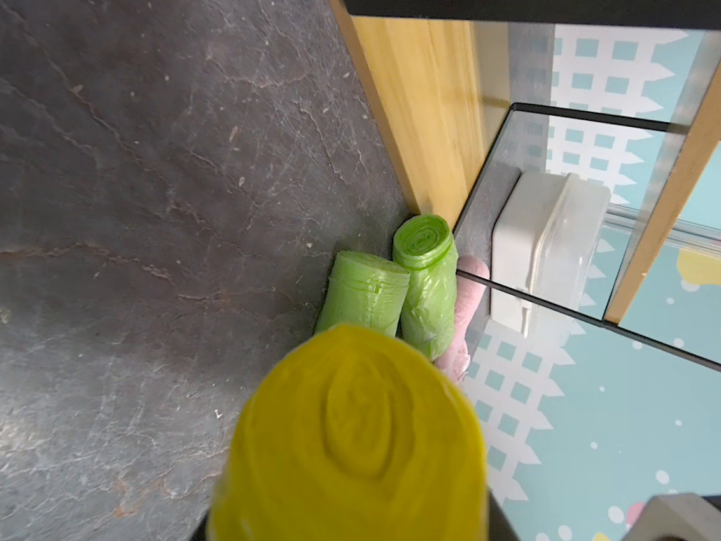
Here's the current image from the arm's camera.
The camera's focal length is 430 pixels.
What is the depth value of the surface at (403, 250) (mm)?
345
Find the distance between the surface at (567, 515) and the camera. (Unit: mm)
708
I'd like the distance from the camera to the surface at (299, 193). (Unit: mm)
237
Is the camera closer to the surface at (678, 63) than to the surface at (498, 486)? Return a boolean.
True
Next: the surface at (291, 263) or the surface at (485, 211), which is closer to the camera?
surface at (291, 263)
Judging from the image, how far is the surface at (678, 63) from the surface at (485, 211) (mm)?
334
